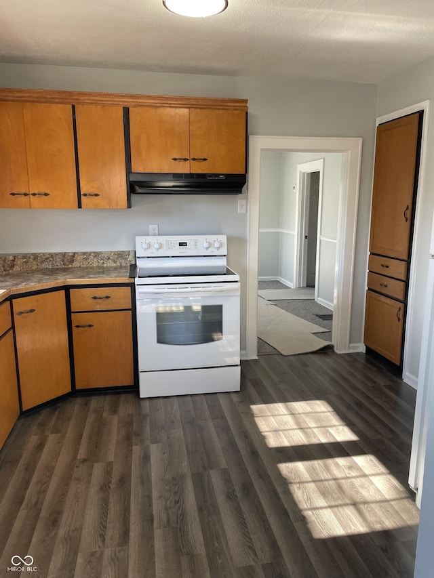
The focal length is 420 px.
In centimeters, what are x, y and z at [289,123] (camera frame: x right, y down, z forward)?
(62, -140, 356)

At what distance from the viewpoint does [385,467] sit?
2.25m

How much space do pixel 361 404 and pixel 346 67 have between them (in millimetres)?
2510

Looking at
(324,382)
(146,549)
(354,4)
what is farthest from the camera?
(324,382)

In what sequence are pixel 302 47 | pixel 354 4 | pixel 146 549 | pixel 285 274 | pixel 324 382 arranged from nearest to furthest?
pixel 146 549 → pixel 354 4 → pixel 302 47 → pixel 324 382 → pixel 285 274

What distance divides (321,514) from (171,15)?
8.65ft

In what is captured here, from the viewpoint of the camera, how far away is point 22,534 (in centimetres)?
178

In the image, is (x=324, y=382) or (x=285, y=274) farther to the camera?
(x=285, y=274)

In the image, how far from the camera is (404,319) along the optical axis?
3.32 meters

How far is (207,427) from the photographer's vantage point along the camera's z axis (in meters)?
2.66

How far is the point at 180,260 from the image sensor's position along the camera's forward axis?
3.44 metres

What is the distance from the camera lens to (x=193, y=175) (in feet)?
10.5

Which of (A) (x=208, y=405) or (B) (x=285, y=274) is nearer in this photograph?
(A) (x=208, y=405)

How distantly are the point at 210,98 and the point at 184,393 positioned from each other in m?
2.19

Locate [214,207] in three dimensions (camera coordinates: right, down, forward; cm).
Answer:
(-2, -69, 357)

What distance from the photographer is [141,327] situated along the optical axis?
9.83 ft

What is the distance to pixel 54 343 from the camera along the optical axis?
2879mm

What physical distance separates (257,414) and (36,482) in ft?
4.55

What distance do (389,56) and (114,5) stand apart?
75.5 inches

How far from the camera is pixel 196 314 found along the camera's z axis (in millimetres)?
3066

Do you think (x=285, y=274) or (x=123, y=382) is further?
(x=285, y=274)

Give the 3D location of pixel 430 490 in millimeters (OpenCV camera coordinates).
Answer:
(565, 532, 1110)

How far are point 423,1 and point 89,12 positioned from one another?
1.74 meters
